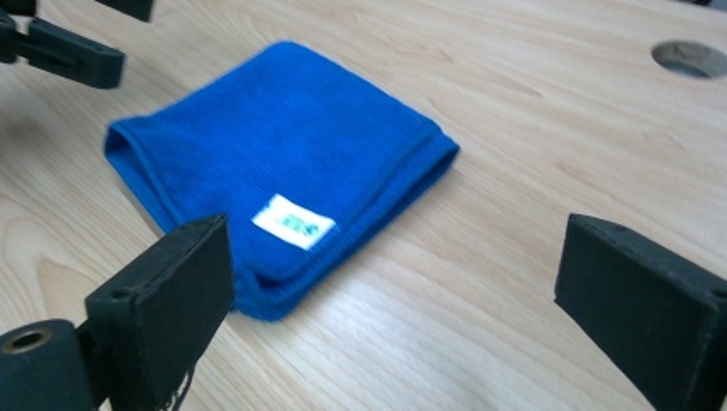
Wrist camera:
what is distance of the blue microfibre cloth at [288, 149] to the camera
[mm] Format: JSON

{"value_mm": 213}

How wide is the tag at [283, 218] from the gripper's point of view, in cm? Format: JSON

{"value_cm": 1.9}

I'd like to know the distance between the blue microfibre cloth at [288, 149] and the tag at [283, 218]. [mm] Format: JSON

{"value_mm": 48}

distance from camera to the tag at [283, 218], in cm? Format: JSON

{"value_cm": 18.3}

